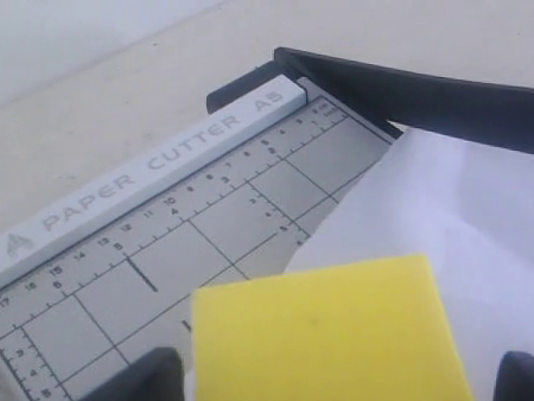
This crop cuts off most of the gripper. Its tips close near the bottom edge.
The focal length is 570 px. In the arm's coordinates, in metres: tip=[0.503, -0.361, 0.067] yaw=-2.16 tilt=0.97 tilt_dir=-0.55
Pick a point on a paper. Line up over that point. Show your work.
Paper: pixel (532, 240)
Spot straight below the gripper: (339, 399)
Error right in the picture ~ 0.071 m
Error up in the picture ~ 0.083 m
Picture right, in the arm's axes = (cos(yaw), sin(yaw)) = (cos(-2.16), sin(-2.16)) = (-0.556, -0.831)
Picture up, in the arm's axes = (-sin(yaw), cos(yaw)) = (0.831, -0.556)
Move = error right * picture right + error up * picture up = 0.071 * (-0.556, -0.831) + 0.083 * (0.831, -0.556) = (0.029, -0.105) m
New position = tip + move = (0.503, -0.361) + (0.029, -0.105) = (0.532, -0.466) m
Length of the move = sqrt(0.029**2 + (-0.105)**2) = 0.109 m
Lined up already (within 0.02 m)? 0.109 >= 0.02, so no
